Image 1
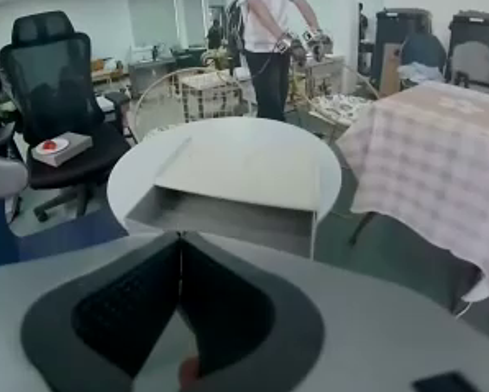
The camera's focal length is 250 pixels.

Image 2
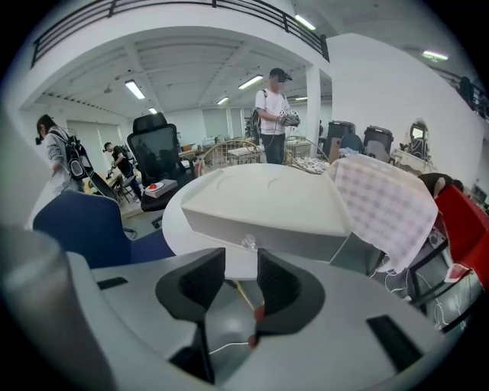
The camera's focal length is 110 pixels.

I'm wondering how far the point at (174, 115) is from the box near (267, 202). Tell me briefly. 6401 mm or so.
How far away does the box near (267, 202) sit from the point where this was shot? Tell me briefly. Somewhere near 157 mm.
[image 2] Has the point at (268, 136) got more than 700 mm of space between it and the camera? Yep
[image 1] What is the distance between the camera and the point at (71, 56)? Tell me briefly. Roughly 975 mm.
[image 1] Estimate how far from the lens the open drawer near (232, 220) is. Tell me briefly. About 381 mm.
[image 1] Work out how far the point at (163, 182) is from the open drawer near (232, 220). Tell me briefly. About 116 mm apart.
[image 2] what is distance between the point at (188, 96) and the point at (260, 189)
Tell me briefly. Roughly 5472 mm in a straight line.
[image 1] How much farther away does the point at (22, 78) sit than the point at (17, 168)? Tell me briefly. 726 mm behind.
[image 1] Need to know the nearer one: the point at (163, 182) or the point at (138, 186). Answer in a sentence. The nearer one is the point at (163, 182).
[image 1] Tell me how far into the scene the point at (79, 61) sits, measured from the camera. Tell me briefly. 1015 mm.
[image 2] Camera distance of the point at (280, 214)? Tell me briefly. Around 135 mm.
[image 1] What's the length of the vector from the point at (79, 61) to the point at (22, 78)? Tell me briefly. Looks like 335 mm.
